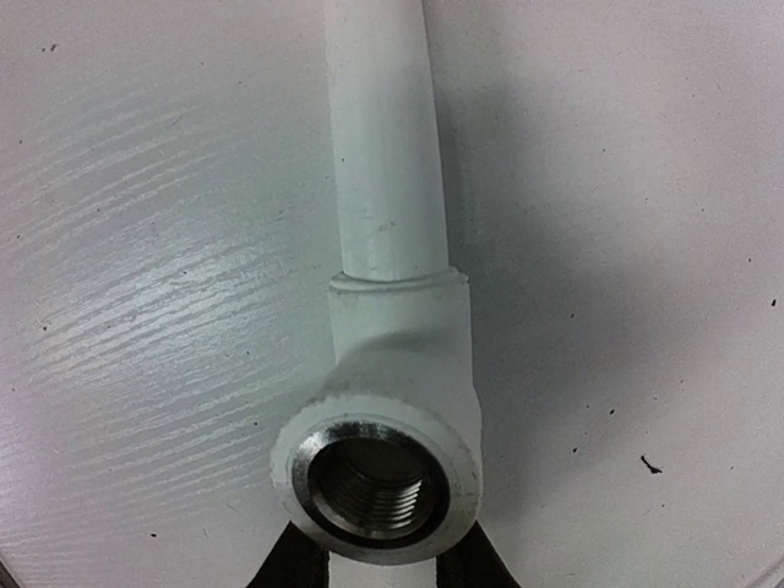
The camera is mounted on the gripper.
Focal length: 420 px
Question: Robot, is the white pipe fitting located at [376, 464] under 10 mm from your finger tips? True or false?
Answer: false

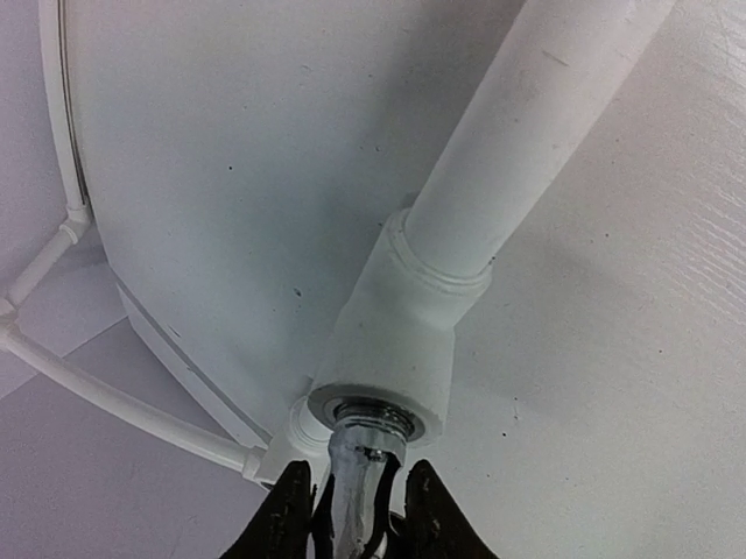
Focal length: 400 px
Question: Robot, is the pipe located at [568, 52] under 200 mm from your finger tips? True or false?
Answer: true

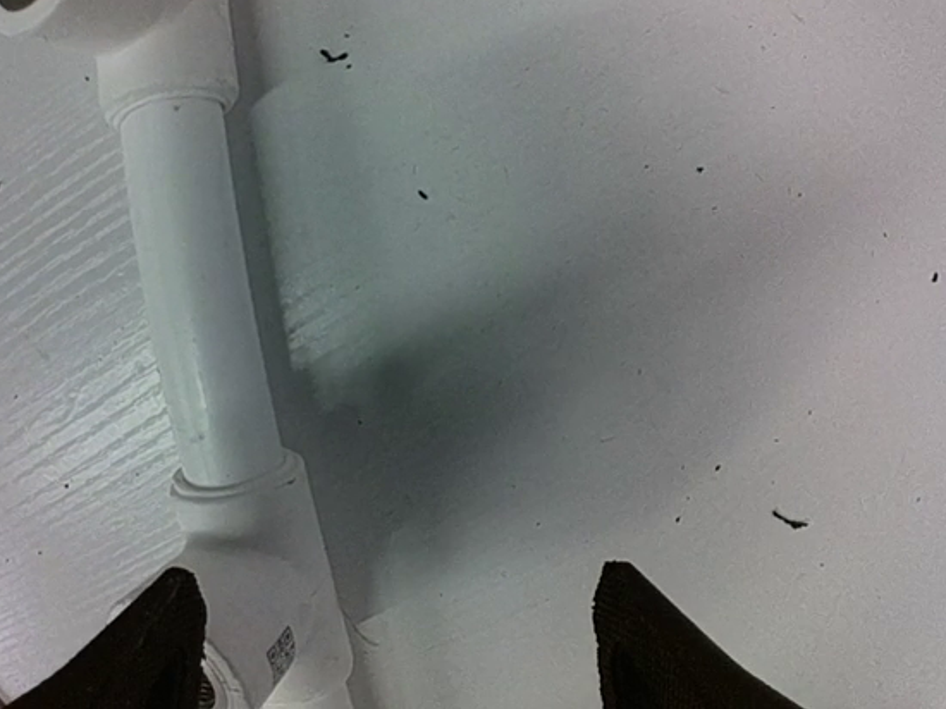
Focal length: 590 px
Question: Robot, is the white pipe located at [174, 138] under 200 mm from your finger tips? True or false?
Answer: true

